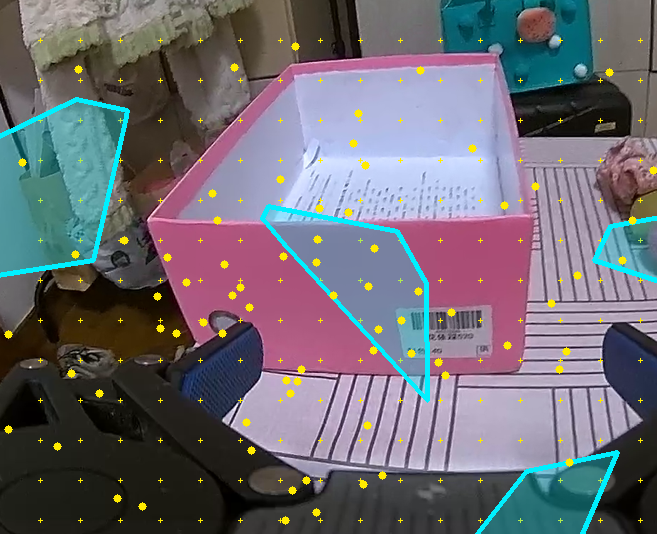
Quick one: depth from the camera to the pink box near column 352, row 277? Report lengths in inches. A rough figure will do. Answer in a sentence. The pink box near column 352, row 277 appears at a camera distance of 11 inches.
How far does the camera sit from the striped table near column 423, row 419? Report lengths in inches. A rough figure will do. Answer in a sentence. From the viewpoint of this photo, the striped table near column 423, row 419 is 11 inches away.
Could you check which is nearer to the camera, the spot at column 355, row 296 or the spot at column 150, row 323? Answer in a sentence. Of the spot at column 355, row 296 and the spot at column 150, row 323, the shallower in depth is the spot at column 355, row 296.
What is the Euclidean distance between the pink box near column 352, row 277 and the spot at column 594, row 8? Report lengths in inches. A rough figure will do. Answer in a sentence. A string stretched from the pink box near column 352, row 277 to the spot at column 594, row 8 would measure 43 inches.
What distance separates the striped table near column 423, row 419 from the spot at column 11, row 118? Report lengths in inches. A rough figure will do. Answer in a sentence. The Euclidean distance from the striped table near column 423, row 419 to the spot at column 11, row 118 measures 56 inches.
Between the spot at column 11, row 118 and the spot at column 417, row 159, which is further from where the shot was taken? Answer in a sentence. Of the spot at column 417, row 159 and the spot at column 11, row 118, the camera is farther from the spot at column 11, row 118.
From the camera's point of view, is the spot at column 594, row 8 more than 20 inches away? yes
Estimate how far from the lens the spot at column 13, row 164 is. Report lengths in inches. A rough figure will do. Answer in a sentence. The estimated depth of the spot at column 13, row 164 from the camera is 52 inches.
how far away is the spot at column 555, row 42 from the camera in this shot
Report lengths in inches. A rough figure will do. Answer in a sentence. From the viewpoint of this photo, the spot at column 555, row 42 is 35 inches away.
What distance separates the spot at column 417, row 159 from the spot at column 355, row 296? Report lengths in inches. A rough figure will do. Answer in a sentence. Taking depth into account, the spot at column 417, row 159 and the spot at column 355, row 296 are 11 inches apart.
